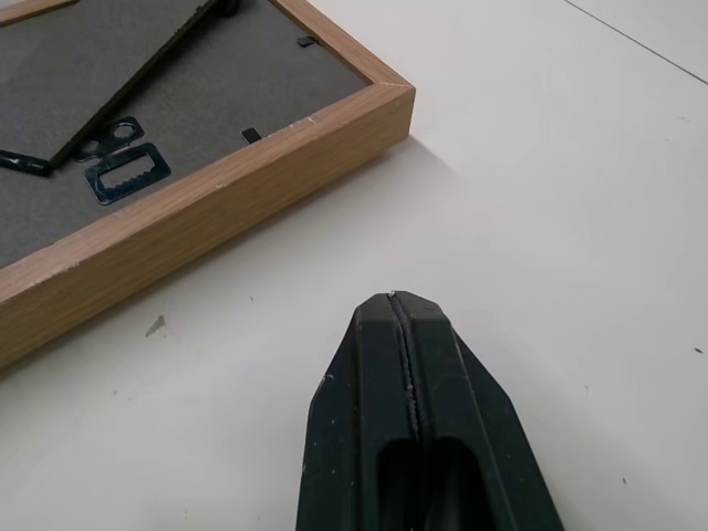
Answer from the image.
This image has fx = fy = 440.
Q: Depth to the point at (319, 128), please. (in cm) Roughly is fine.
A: About 13cm.
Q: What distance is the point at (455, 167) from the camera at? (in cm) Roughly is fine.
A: About 15cm.
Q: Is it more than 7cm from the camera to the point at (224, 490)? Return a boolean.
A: True
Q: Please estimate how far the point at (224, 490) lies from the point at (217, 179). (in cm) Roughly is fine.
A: About 8cm.
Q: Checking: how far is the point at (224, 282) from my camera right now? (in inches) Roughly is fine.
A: About 5in.
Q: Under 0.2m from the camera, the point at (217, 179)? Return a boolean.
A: True
